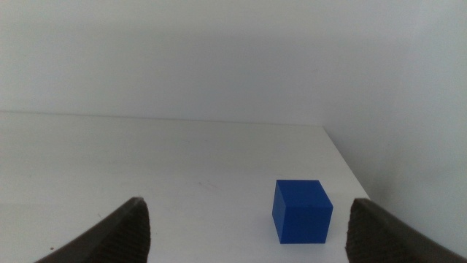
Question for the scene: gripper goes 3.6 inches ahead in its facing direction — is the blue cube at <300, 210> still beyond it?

Yes.

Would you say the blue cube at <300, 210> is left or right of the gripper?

right

